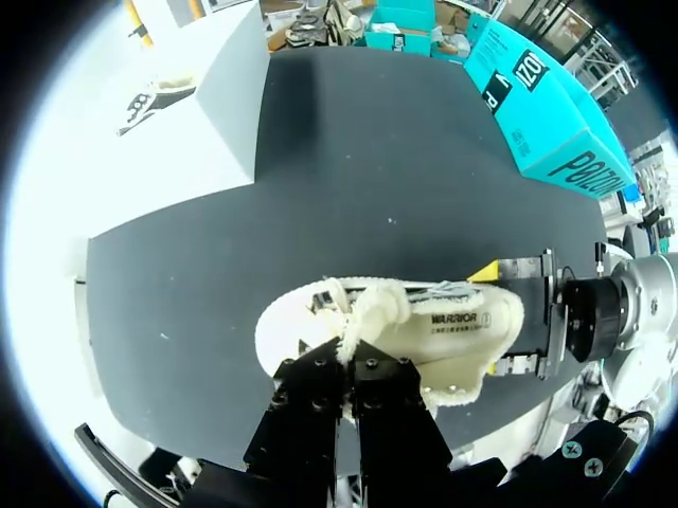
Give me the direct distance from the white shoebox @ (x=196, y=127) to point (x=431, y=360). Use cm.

approx. 27.5 cm

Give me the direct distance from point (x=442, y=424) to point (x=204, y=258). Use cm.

approx. 34.7 cm

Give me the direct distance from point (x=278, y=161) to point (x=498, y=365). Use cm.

approx. 33.2 cm

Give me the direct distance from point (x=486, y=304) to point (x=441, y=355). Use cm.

approx. 7.0 cm

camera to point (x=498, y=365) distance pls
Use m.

approx. 0.172 m

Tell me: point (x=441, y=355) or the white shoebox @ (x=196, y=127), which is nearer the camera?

the white shoebox @ (x=196, y=127)

